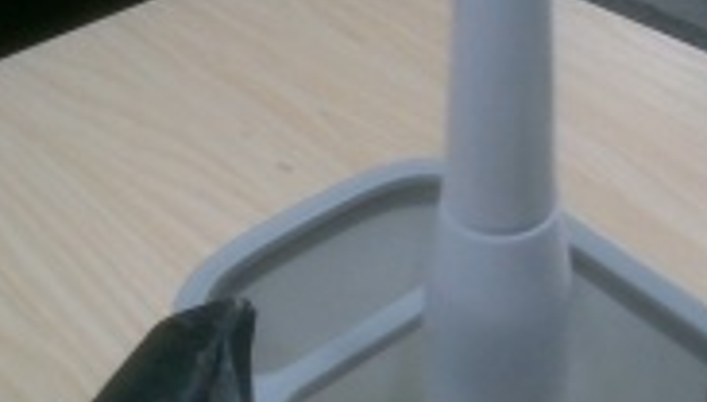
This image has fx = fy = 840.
What's nearer the camera in this picture, point <117, 71> or point <338, 249>? Tell me briefly.
=> Point <338, 249>, I think.
Range to the white utensil handle at pixel <496, 345>? Tell me briefly.
=> About 0.118 m from the camera.
How much distance separates the camera from point <616, 345>? Tell me briefly.
=> I'd say 0.160 m.
please estimate depth for point <608, 276>
Tell me briefly.
=> The depth is 0.154 m.
The white utensil handle at pixel <496, 345> and point <608, 276>: distance? Tell me briefly.
=> Roughly 0.046 m in a straight line.
How far away from the viewer does point <125, 237> sit? Tell me briefly.
=> Maybe 0.343 m.
Point <198, 361> vs point <531, 175>, which is nearer the lens? Tell me briefly.
=> Point <198, 361> is nearer the lens.
